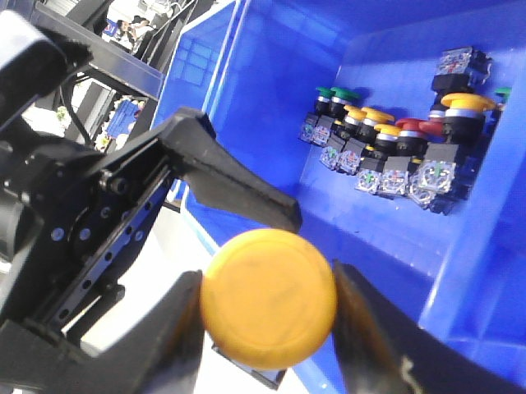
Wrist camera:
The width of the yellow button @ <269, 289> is 1.2 inches.
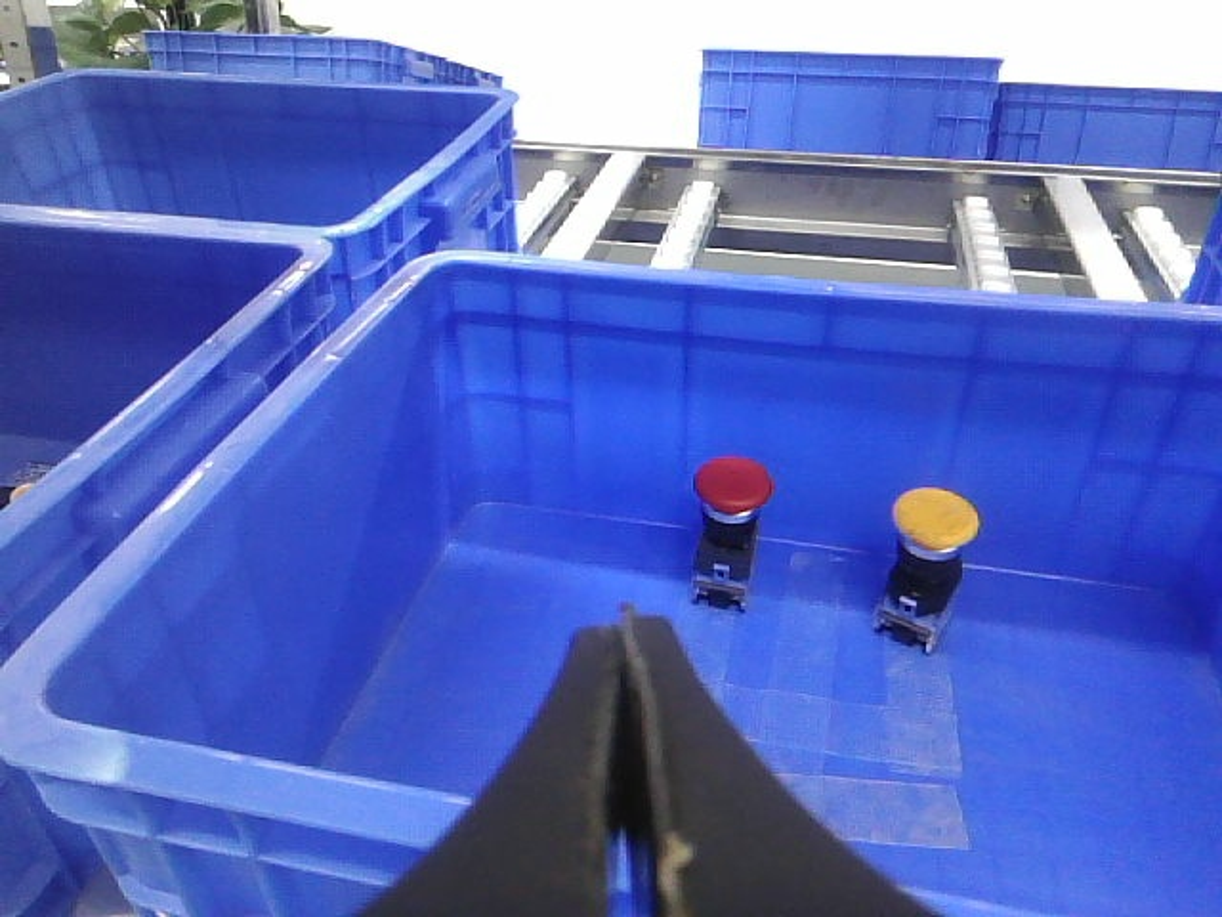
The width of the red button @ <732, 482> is 1.5 inches.
